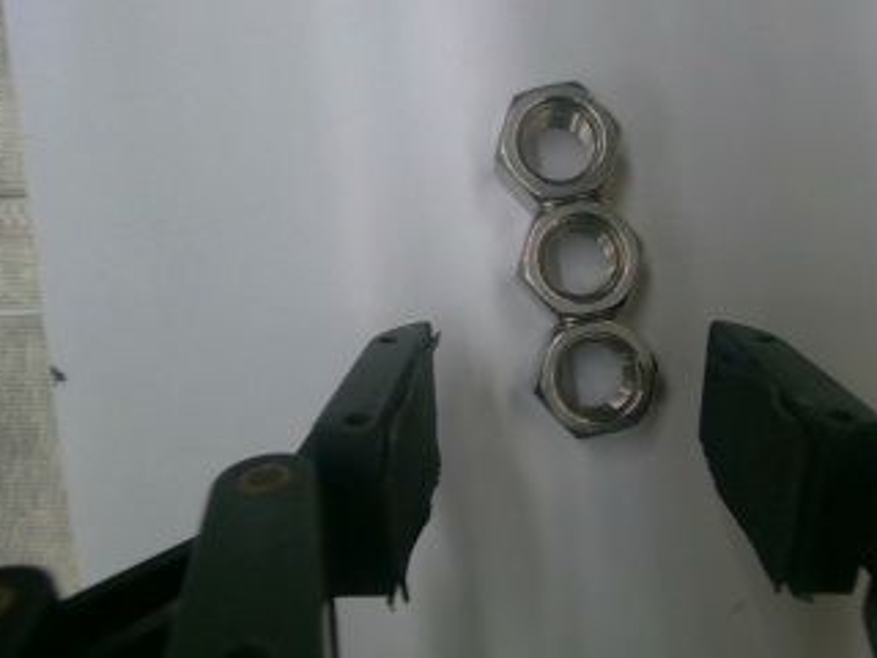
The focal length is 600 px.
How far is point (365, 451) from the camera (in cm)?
6.7
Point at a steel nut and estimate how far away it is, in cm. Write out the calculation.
Pixel: (560, 105)
Edges: (497, 156), (617, 129)
Size in the image = √((617 - 497)² + (156 - 129)²) = 123 px
Physical size ≈ 2.3 cm
Depth = focal length × physical size / size in the image = 600 × 2.3 / 123 = 11.2 cm
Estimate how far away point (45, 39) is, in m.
0.116
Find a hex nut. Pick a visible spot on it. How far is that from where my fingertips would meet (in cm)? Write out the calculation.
Where the fingertips would meet: at (564, 363), depth ≈ 11.2 cm
Hex nut: at (585, 217), depth ≈ 11.3 cm
Ahead = object depth - fingertip depth = 11.3 - 11.2 = 0.1 cm
Right of the fingertips ≈ 0.4 cm
Down from the fingertips ≈ -2.8 cm
Total distance = √(ahead² + right² + down²) = √(0.1² + 0.4² + (-2.8)²) = 2.8 cm
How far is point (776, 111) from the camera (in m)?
0.117
